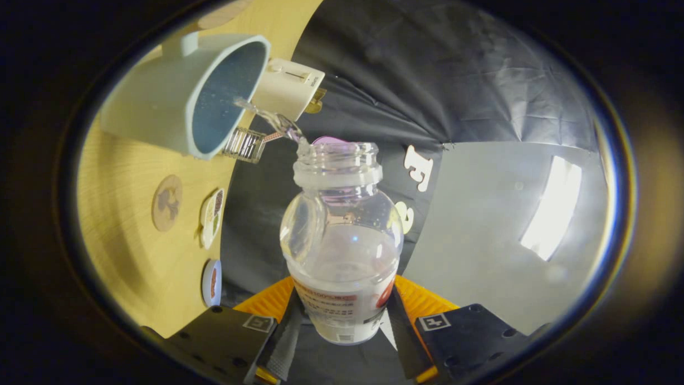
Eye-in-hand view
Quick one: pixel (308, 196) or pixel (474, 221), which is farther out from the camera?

Pixel (474, 221).

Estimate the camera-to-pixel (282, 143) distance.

78.8 cm.

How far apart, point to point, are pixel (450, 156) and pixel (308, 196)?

167.7 cm.

